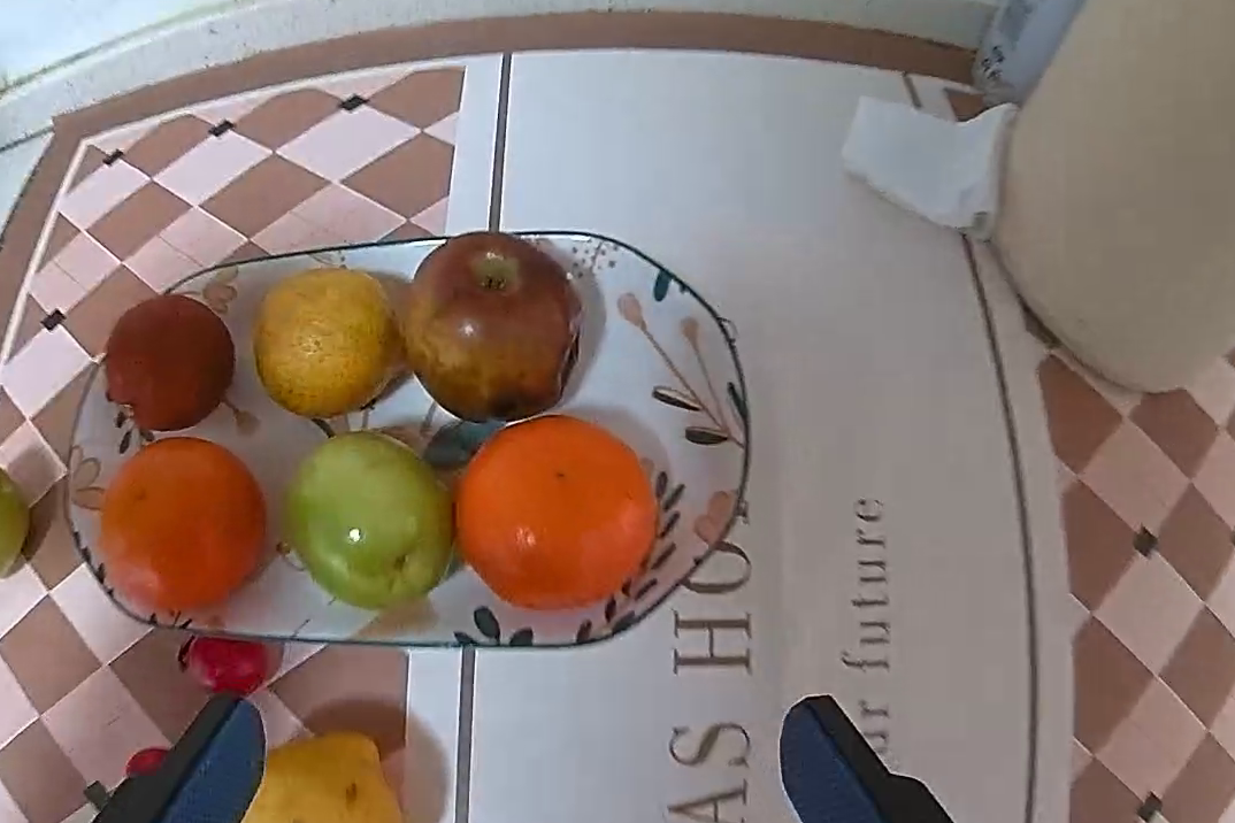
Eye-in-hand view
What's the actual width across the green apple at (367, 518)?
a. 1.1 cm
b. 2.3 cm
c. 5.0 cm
c. 5.0 cm
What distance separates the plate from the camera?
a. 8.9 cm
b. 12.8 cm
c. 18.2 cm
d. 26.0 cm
d. 26.0 cm
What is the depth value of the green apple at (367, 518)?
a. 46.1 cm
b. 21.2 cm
b. 21.2 cm
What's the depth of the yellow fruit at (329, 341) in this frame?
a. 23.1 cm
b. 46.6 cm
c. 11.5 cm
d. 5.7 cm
a. 23.1 cm
